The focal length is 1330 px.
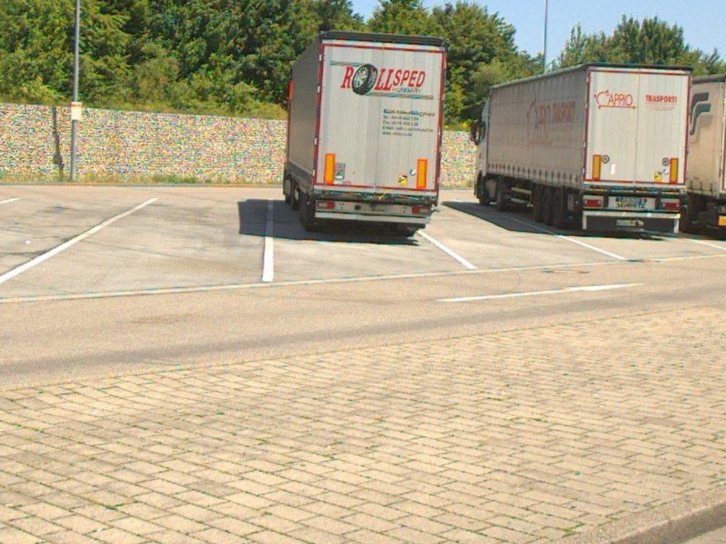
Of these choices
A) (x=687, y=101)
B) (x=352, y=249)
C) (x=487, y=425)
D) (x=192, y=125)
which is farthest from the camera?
(x=192, y=125)

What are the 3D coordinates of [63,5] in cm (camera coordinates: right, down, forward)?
(-1179, -998, 5153)

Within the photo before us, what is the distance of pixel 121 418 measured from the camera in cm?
748

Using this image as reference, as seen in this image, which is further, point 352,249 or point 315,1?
point 315,1

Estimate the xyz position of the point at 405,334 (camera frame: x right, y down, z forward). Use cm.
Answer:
(39, 55, 1251)

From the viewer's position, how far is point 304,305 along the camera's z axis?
606 inches

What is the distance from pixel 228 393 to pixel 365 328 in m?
4.73

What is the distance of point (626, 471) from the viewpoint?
6.75 meters

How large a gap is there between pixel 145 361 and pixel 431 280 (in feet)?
31.7

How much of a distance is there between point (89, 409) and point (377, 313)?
709cm

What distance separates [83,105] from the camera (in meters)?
47.2

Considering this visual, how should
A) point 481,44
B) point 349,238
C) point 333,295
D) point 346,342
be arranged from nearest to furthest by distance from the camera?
point 346,342 < point 333,295 < point 349,238 < point 481,44

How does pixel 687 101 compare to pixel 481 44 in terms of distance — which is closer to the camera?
pixel 687 101

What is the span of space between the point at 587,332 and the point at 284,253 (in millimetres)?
12060

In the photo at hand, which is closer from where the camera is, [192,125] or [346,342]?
[346,342]

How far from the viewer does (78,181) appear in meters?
47.0

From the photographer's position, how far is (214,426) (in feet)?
24.4

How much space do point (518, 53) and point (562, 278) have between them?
181 feet

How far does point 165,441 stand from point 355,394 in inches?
70.0

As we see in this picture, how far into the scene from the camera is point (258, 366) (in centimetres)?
940

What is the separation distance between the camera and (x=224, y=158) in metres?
53.7

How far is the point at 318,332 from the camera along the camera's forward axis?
12.4 metres

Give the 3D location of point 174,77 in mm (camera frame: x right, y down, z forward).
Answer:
(-7891, -7781, 55273)
